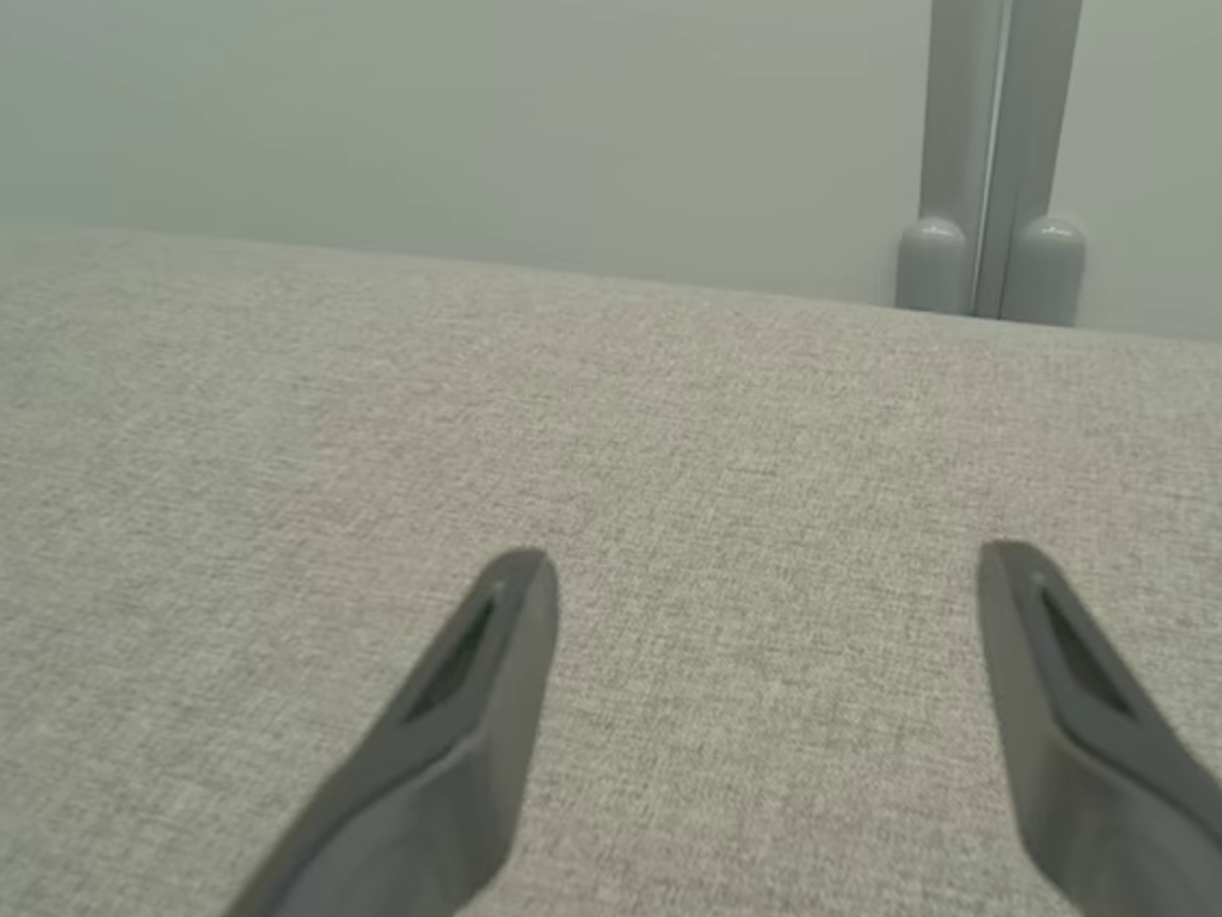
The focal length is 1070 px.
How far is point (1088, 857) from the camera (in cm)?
8.3
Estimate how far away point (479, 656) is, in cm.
9.4
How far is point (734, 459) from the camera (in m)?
0.231
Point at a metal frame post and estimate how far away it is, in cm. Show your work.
Location: (978, 42)
Endpoints: (930, 9), (1081, 21)
Size in the image = √((1081 - 930)² + (21 - 9)²) = 151 px
Actual size ≈ 7.1 cm
Depth = focal length · actual size / size in the image = 1070 · 7.1 / 151 = 50.3 cm
